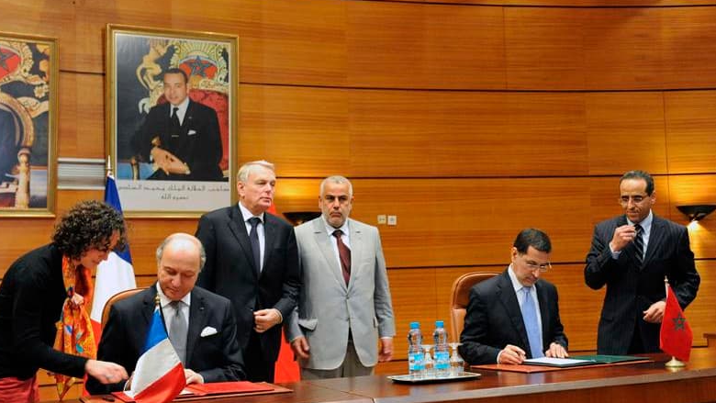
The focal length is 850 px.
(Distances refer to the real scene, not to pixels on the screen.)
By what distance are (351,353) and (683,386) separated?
1553 mm

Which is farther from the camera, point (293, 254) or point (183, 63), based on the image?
point (183, 63)

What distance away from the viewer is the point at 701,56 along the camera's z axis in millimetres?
6460

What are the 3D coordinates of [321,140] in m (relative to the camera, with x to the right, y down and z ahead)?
(-0.25, -0.42, 5.83)

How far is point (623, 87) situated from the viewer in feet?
20.9

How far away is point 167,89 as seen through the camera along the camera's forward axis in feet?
17.8

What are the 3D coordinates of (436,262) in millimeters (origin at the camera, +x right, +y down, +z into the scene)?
(553, 427, 5991)

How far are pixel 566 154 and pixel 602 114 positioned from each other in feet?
1.37

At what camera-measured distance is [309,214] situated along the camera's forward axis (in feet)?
18.2

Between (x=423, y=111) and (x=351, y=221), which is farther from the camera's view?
(x=423, y=111)

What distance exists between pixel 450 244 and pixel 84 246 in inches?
138

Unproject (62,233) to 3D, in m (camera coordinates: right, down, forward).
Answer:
(-1.01, 0.11, 2.91)

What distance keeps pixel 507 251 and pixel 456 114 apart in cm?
106

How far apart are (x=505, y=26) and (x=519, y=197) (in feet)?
4.19

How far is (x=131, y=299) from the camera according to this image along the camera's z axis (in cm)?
306

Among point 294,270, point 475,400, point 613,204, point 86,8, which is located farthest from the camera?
point 613,204

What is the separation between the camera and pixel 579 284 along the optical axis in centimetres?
619

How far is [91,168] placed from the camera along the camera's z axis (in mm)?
5229

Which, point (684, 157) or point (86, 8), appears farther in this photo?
point (684, 157)

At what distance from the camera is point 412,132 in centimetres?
603

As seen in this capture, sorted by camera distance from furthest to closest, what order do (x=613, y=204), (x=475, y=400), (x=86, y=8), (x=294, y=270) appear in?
(x=613, y=204) → (x=86, y=8) → (x=294, y=270) → (x=475, y=400)

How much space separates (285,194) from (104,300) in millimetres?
1439

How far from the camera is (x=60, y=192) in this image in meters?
5.16
